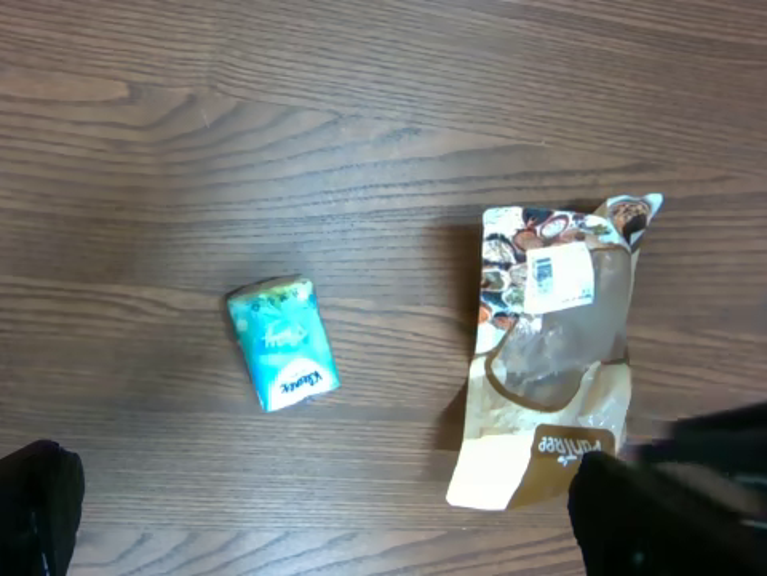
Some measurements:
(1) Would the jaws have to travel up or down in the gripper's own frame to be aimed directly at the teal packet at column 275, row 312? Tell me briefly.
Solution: It's down in the gripper's frame.
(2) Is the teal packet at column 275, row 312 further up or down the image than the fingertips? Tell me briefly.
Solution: The teal packet at column 275, row 312 is further up in the image.
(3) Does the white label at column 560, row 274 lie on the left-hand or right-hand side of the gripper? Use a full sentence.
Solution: Relative to the gripper, the white label at column 560, row 274 is on the right.
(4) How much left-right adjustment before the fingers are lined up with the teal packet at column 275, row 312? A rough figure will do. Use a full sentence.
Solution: To be in line with the teal packet at column 275, row 312, the fingertips should slide 28 mm left.
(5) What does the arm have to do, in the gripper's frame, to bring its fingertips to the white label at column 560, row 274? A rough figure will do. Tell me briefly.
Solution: Go 150 mm right, 62 mm down and 227 mm forward.
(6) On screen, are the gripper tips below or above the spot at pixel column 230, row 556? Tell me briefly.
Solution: The gripper tips appear above the spot at pixel column 230, row 556 in the 2D image.
